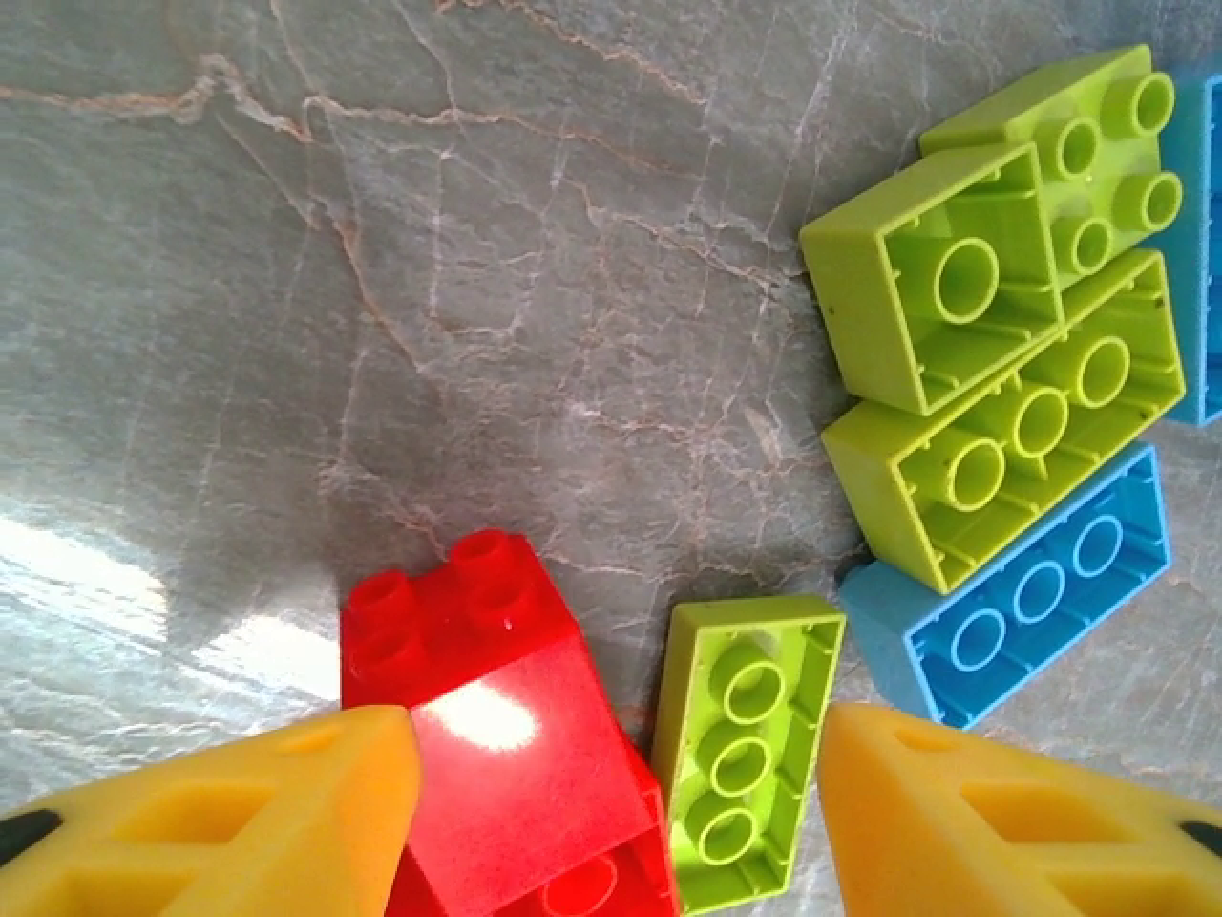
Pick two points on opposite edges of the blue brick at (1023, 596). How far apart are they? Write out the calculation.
True size ≈ 6.6 cm
Endpoints: (868, 667), (1166, 533)
Size in the image = √((1166 - 868)² + (667 - 533)²) = 327 px
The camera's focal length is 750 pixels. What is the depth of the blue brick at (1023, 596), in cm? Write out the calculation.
Distance = focal length × true size / size in the image = 750 × 6.6 / 327 = 15.1 cm
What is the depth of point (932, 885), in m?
0.064
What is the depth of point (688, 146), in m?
0.117
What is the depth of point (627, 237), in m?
0.118
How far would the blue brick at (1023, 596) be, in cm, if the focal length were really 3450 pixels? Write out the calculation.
Distance = focal length × true size / size in the image = 3450 × 6.6 / 327 = 69.6 cm
